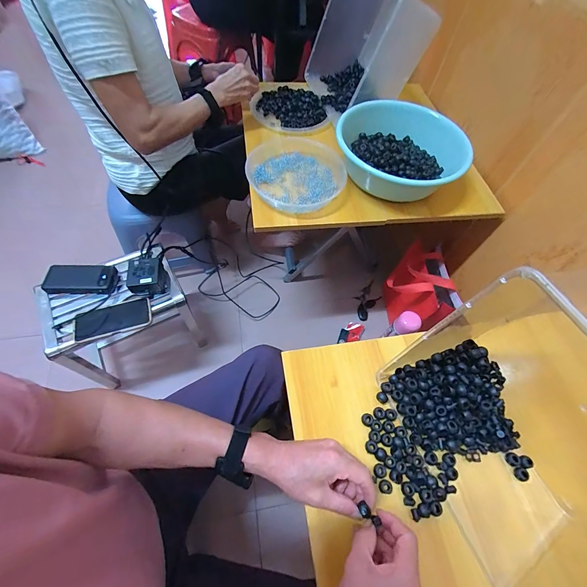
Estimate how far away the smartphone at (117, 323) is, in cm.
69.5
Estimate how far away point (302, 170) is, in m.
0.69
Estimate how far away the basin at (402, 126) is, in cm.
70.5
